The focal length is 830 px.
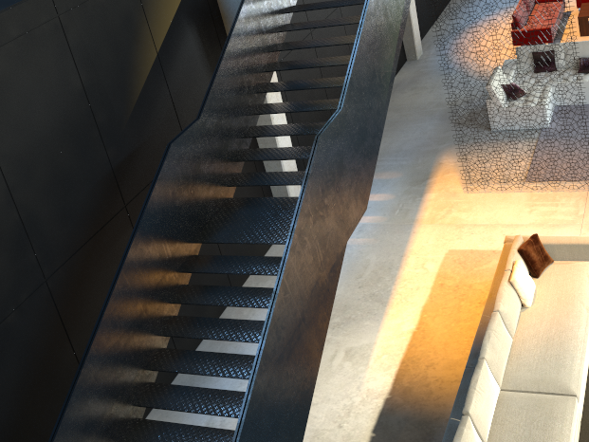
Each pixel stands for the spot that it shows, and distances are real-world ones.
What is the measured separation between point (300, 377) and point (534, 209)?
17.7 ft

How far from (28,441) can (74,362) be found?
850 mm

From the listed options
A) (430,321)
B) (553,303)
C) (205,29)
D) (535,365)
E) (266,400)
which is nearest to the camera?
(266,400)

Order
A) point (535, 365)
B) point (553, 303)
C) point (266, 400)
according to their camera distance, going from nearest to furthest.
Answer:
point (266, 400), point (535, 365), point (553, 303)

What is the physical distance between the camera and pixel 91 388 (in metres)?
7.81

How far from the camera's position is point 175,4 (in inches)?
405

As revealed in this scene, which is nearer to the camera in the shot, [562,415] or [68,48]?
[562,415]

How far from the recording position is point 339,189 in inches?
330

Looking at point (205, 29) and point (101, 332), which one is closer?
point (101, 332)

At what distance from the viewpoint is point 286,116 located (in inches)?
511

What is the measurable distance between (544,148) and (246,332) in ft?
18.7

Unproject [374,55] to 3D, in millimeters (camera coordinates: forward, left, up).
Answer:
(9271, -905, 1863)

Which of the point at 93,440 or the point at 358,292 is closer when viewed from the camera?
the point at 93,440

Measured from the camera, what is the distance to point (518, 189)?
12.2 meters

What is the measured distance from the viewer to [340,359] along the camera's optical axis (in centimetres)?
999

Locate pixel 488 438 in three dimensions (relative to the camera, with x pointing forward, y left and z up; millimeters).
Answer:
(7910, -1755, -1925)

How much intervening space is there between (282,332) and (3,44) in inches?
148

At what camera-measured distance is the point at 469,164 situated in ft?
43.4

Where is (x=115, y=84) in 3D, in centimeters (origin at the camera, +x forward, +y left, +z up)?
(930, 202, 152)

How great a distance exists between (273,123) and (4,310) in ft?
16.6

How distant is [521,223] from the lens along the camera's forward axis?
11427 mm

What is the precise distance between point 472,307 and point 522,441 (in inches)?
101

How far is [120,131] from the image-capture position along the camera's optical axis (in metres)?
9.41
